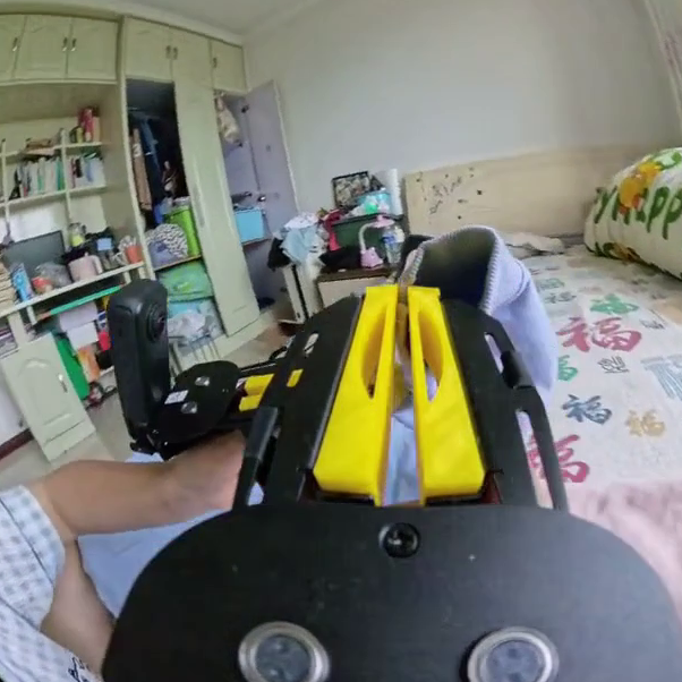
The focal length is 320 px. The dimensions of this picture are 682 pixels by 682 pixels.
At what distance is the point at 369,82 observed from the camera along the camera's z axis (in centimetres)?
211.9

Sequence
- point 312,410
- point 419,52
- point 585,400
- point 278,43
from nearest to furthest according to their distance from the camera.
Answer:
point 312,410, point 585,400, point 419,52, point 278,43

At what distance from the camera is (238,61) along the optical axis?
2.492 metres

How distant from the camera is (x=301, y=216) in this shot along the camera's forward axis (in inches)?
97.45

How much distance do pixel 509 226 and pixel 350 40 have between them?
86.12 inches

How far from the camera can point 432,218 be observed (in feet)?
7.395

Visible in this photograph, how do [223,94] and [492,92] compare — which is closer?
[492,92]

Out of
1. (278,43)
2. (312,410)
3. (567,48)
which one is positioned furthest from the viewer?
(278,43)

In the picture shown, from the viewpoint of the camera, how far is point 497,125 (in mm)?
1778

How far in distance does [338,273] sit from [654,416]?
2.160 meters

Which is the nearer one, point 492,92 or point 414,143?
point 492,92

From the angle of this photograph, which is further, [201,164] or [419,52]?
[201,164]

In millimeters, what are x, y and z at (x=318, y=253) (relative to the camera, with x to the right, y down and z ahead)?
(-189, -691, 2485)

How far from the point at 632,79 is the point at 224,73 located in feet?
11.933

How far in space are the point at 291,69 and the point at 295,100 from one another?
1.130ft

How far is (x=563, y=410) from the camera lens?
19.37 inches

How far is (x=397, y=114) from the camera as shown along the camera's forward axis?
213.9 cm

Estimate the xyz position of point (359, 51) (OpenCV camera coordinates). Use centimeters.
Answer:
(3.7, -246.6, 202.9)

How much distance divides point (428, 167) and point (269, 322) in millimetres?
2175

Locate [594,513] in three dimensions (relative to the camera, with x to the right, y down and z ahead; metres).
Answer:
(0.251, 0.197, 0.241)

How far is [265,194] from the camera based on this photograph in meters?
3.103

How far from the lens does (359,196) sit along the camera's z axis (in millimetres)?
2345

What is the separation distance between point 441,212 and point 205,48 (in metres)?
2.816
